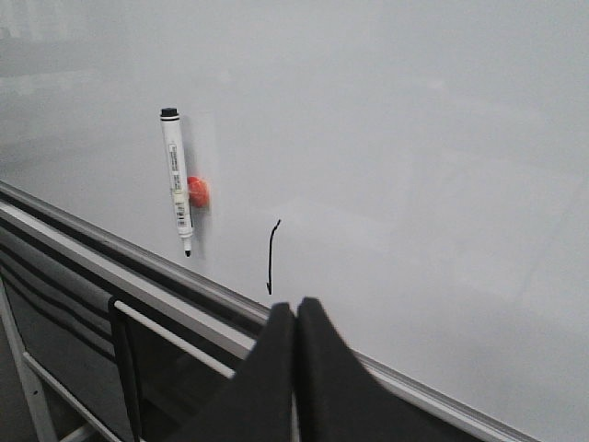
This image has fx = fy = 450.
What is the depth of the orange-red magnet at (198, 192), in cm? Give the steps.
Actual size ≈ 2.8 cm
Opposite edges: (197, 177), (200, 207)
Size in pixels = sqrt((200 - 197)^2 + (207 - 177)^2) = 30 px
Depth = focal length * actual size / size in pixels = 450 * 2.8 / 30 = 42.0 cm
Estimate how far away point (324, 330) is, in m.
0.095
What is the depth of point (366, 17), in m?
0.265
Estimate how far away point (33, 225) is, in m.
0.683
